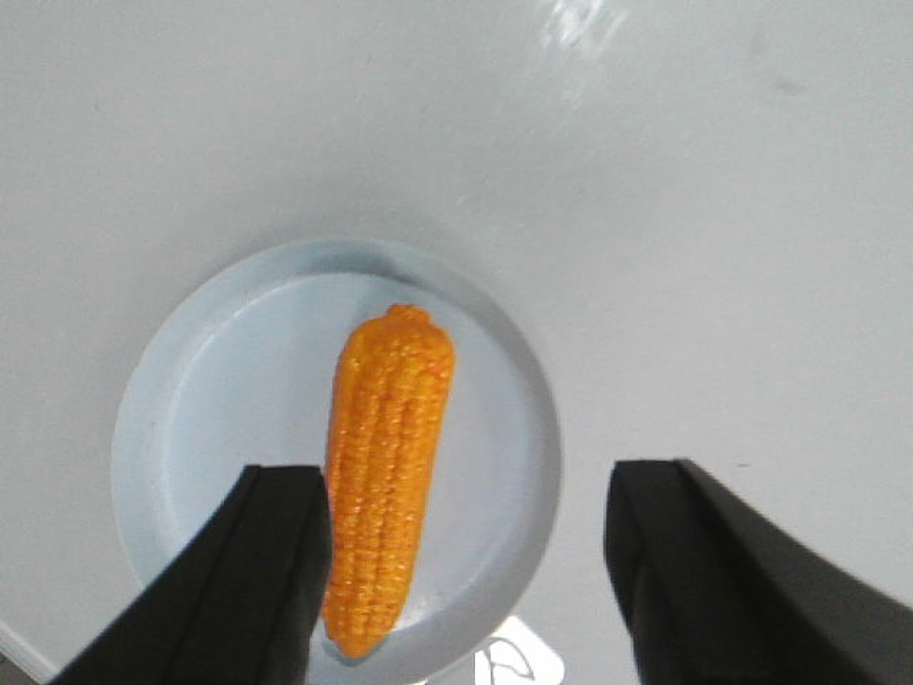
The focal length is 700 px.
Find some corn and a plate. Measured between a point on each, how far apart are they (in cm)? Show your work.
Corn: at (381, 471), depth ≈ 26.9 cm
Plate: at (186, 415), depth ≈ 30.3 cm
Offset in the image plane ≈ 8.9 cm
Depth offset = 30.3 - 26.9 = 3.4 cm
Distance = √(offset in the image plane² + depth offset²) = √(8.9² + 3.4²) = 9.5 cm
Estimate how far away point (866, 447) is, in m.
0.304
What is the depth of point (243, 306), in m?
0.302
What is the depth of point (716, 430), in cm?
30.5
